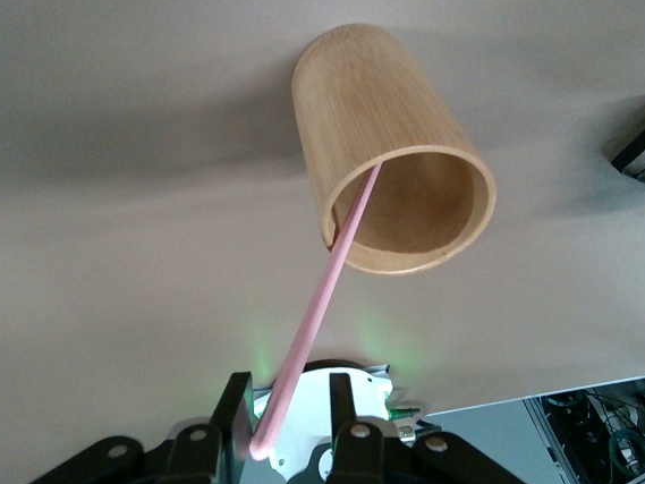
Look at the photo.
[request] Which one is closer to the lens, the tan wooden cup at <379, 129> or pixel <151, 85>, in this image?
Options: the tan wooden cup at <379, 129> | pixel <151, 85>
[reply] the tan wooden cup at <379, 129>
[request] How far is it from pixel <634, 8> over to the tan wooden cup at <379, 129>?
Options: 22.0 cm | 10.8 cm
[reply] 22.0 cm
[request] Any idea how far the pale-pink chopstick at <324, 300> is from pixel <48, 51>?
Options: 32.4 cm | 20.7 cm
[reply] 20.7 cm
